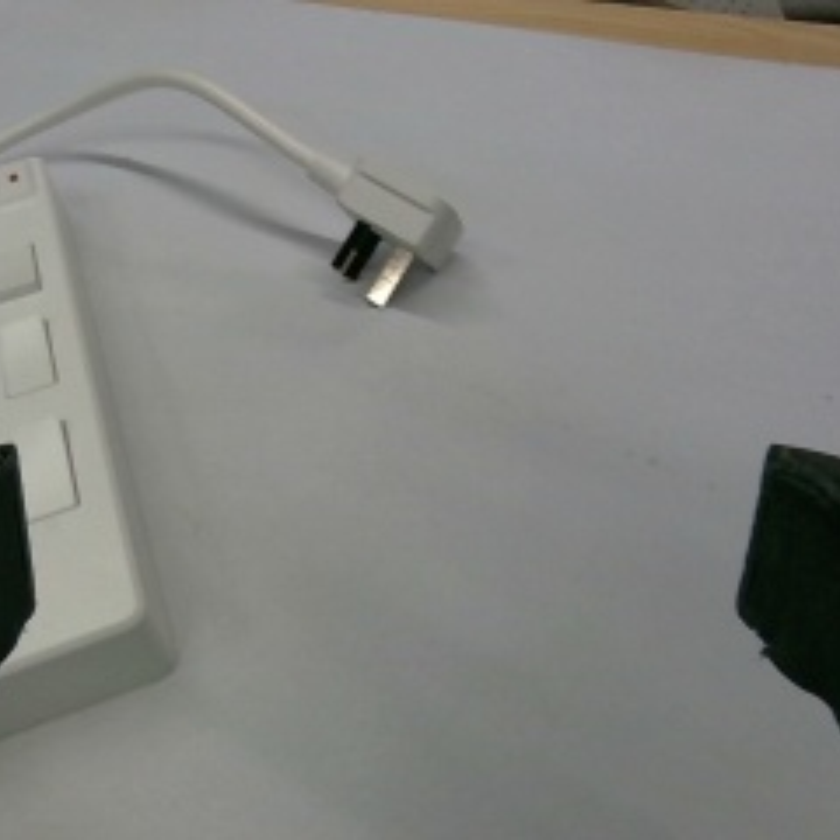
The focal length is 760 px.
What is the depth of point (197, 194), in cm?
30.6
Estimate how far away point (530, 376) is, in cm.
21.9
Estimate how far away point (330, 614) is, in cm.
17.6
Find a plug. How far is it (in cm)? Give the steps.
Location: (400, 211)
Edge pixels: (343, 276), (426, 185)
Span in the image = sqrt((426 - 343)^2 + (276 - 185)^2) = 123 px
True span ≈ 3.8 cm
Depth = focal length * true span / span in the image = 760 * 3.8 / 123 = 23.5 cm
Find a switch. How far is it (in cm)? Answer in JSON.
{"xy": [50, 481], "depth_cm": 18.1}
